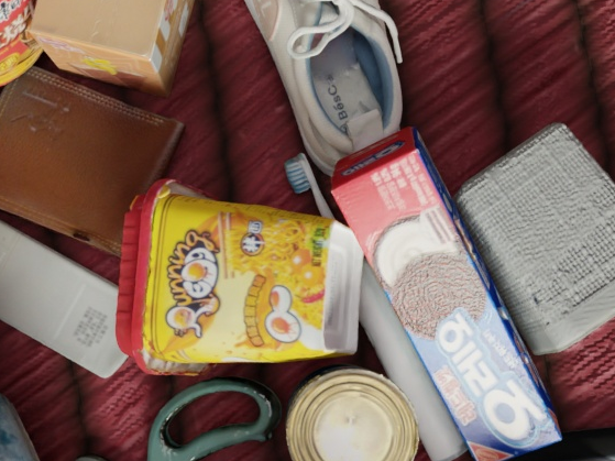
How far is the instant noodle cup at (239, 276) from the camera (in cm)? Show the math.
Edges: (118, 281), (361, 279)
Actual size ≈ 14.5 cm
Size in pixels = √((361 − 118)² + (281 − 279)²) = 243 px
Focal length ≈ 1010 px
Depth = focal length × actual size ÷ size in pixels = 1010 × 14.5 ÷ 243 = 60.3 cm
